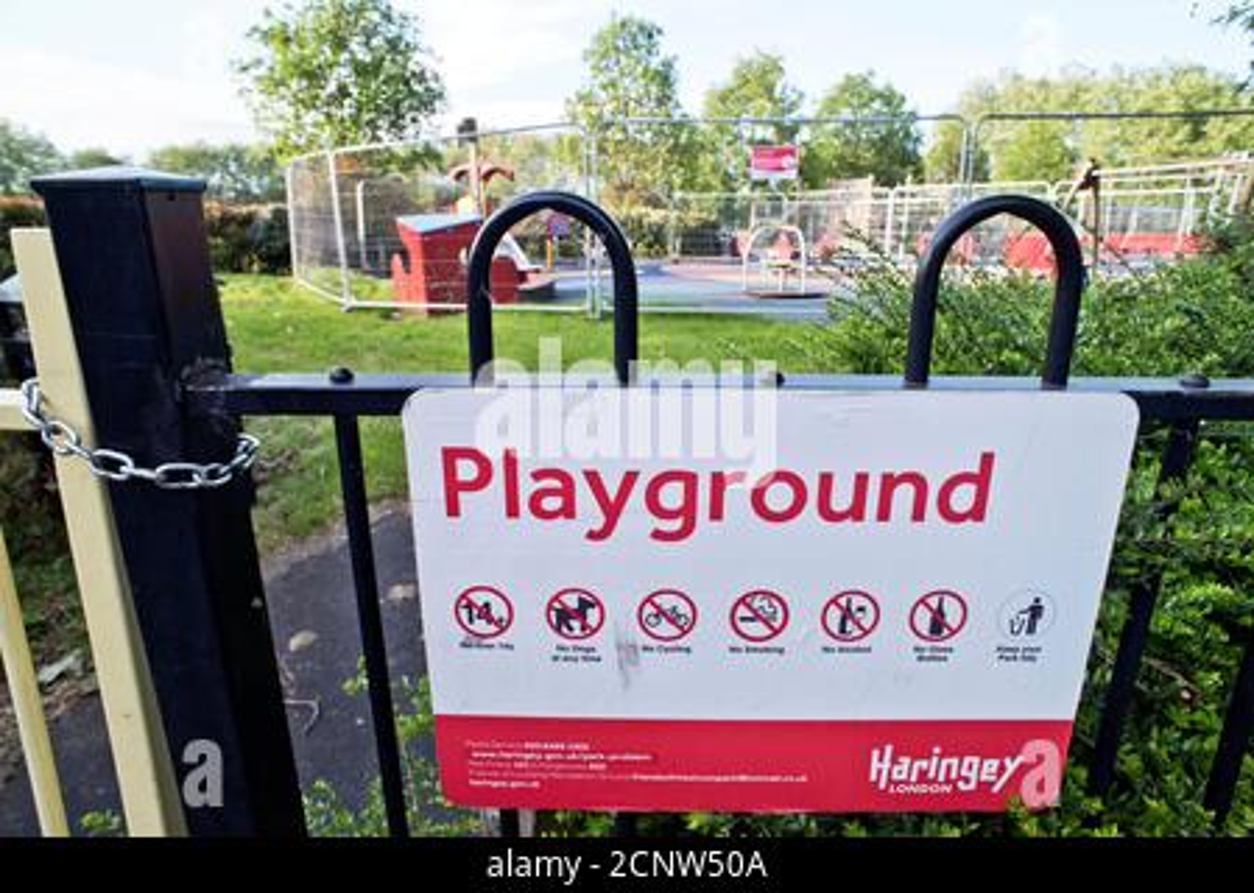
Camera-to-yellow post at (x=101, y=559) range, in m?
approximately 0.807 metres
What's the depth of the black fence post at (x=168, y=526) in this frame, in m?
approximately 0.777 metres
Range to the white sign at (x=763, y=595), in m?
approximately 0.765 metres
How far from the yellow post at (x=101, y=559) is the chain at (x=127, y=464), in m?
approximately 0.112 metres
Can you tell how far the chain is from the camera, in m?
approximately 0.751 metres
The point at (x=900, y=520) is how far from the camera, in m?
approximately 0.741 metres
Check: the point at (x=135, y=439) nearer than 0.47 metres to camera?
no
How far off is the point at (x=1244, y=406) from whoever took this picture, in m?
approximately 0.740 metres
